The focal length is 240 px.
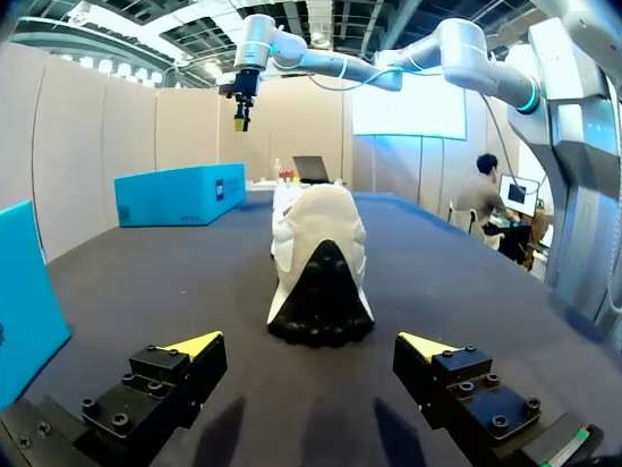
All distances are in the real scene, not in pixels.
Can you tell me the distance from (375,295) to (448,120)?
1.85 m

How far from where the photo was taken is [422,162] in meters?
2.15

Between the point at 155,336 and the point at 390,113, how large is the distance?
84.38 inches

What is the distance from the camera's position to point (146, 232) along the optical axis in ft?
1.54

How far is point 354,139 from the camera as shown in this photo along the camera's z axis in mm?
2285

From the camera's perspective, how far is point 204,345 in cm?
8.6

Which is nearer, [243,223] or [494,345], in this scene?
[494,345]

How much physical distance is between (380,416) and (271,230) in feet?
1.38

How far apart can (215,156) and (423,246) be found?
287.3cm

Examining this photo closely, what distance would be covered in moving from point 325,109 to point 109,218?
2344mm

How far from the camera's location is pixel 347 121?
2.25 meters

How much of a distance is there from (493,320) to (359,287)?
0.546 ft

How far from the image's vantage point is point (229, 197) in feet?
2.24

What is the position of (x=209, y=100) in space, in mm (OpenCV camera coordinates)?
(-1234, -1635, 2404)

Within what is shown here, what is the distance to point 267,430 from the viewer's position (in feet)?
0.34

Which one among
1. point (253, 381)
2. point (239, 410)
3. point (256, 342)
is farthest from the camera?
point (256, 342)

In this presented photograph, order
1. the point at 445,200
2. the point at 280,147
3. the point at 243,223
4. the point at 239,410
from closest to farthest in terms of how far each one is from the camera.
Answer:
the point at 239,410 → the point at 243,223 → the point at 445,200 → the point at 280,147

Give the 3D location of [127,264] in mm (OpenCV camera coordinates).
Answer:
(-300, 46, 305)

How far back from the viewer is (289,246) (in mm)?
183

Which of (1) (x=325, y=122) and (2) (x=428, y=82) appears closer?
(2) (x=428, y=82)

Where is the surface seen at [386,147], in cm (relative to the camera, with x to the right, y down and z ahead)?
(75.5, -86.3, 221.2)

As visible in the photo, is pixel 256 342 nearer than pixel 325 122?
Yes

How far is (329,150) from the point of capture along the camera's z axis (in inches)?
93.72
